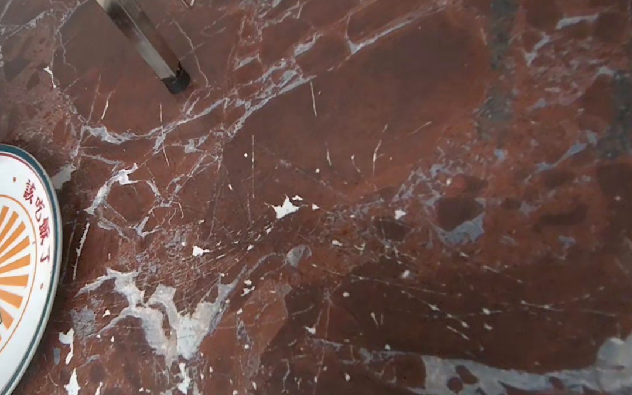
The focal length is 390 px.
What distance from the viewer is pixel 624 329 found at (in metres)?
0.167

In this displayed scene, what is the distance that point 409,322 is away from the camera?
0.176m

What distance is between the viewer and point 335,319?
0.180 meters

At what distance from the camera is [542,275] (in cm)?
17.5

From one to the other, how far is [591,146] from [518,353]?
83 millimetres

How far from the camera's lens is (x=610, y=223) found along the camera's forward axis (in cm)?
17.9

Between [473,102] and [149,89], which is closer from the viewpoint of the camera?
[473,102]

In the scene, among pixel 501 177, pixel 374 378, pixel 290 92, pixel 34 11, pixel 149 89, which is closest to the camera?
pixel 374 378

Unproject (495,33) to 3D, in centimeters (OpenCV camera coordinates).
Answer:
(8.1, -7.3, 21.3)

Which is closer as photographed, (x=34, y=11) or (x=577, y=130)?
(x=577, y=130)

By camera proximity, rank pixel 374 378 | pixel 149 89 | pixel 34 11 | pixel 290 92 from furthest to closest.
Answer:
pixel 34 11
pixel 149 89
pixel 290 92
pixel 374 378

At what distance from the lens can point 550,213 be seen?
7.19 inches

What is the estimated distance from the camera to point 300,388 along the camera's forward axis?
17.2cm

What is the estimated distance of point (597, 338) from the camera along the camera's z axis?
167 mm

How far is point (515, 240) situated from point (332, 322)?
7.9 cm

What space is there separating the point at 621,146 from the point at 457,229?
6.6 cm

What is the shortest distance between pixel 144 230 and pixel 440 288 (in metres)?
0.150

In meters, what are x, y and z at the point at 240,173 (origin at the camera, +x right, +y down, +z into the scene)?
(-0.042, -0.012, 0.211)

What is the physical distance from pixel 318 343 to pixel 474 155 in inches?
4.05

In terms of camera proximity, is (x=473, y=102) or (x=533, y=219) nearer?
(x=533, y=219)

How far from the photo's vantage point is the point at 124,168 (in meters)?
0.226

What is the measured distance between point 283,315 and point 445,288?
6.8 cm

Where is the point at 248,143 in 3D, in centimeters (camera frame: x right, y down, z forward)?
(-3.9, -2.8, 21.7)
